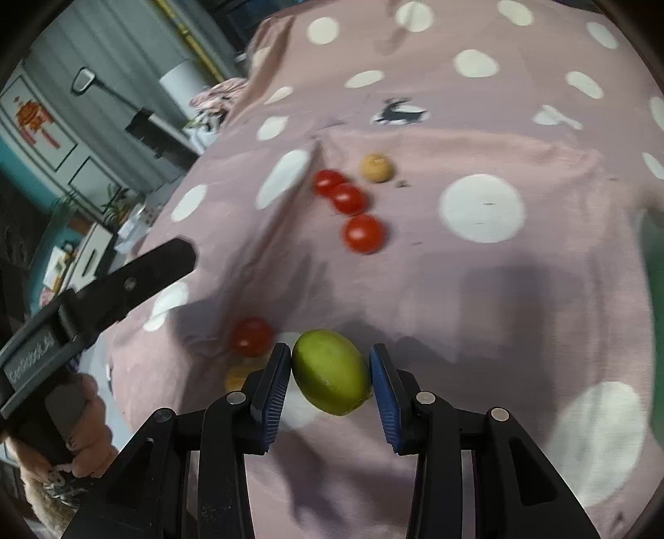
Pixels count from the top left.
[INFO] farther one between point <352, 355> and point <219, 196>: Point <219, 196>
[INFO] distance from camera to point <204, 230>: 27.3 cm
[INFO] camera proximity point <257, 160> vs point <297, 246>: Point <297, 246>
